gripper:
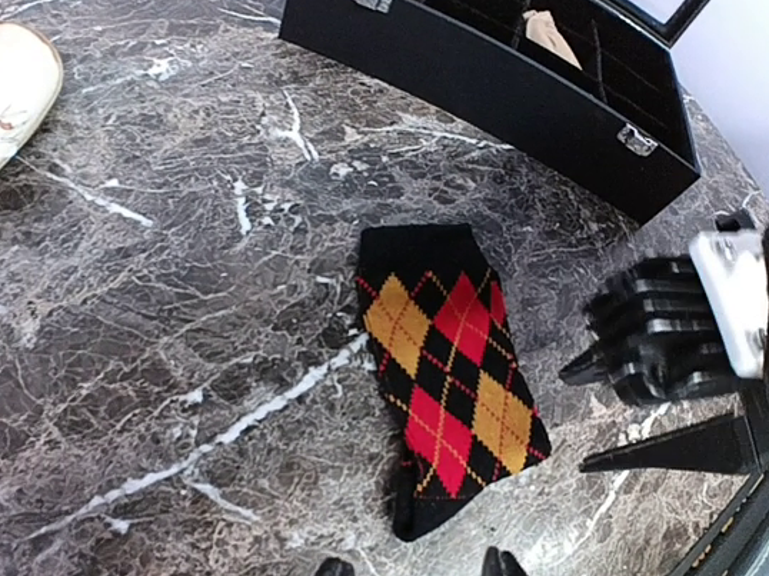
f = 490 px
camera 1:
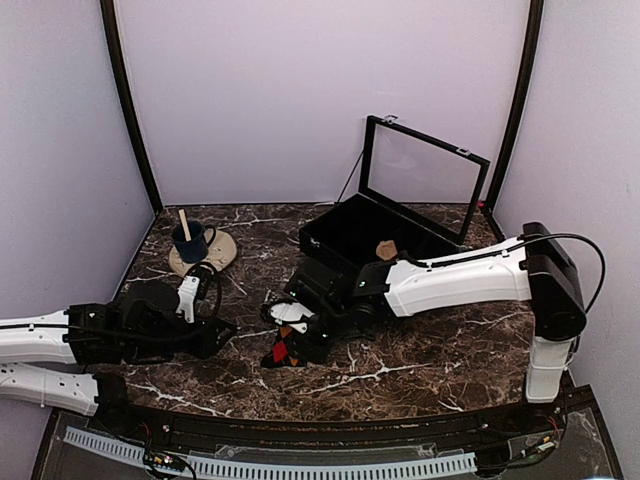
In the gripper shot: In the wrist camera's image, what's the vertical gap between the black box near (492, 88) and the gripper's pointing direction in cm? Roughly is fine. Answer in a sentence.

The black box near (492, 88) is 11 centimetres up.

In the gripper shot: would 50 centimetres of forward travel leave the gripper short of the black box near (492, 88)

nope

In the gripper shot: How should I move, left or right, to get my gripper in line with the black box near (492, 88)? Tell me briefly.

Should be right.

